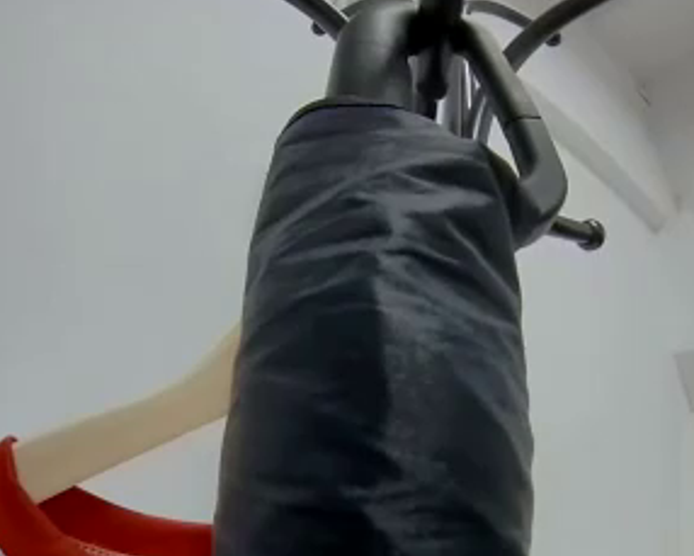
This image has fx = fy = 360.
Can you measure the umbrella at (377, 523) to the point at (488, 244)? Roughly is fine.
7cm

How far does the camera sit from the umbrella at (377, 523)? Roughly is fine.
5cm

What is the depth value of the point at (239, 217)? Roughly is fine.
49cm

need distance the point at (100, 149) to the point at (399, 409)
Roughly is fine.
56cm

Determine the additional camera distance of the point at (619, 367) over the point at (100, 149). Roughly is fine.
28cm

Give me the difference in range between the point at (488, 244) and the point at (309, 450), the first being farther. Roughly is fine.
3cm

What's the z-distance of the point at (522, 125) from the camera? Roughly is fine.
13cm

